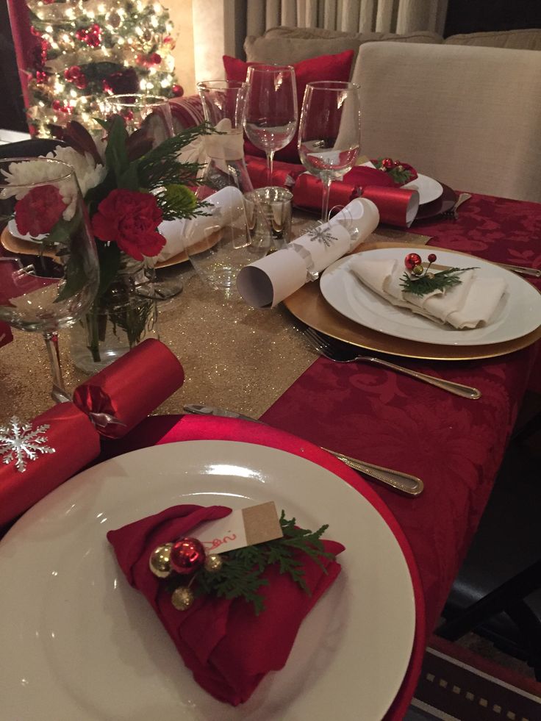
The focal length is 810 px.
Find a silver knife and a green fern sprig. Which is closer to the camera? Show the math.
Silver knife: at (353, 463), depth ≈ 64.4 cm
Green fern sprig: at (256, 564), depth ≈ 52.4 cm
Compare the depths: 52.4 < 64.4
Closer to the camera: green fern sprig
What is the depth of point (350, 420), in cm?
70.1
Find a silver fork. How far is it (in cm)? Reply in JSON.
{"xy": [357, 357], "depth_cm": 77.9}
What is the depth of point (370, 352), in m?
0.79
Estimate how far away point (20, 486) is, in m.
0.56
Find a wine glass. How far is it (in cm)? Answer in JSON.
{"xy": [153, 132], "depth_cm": 76.4}
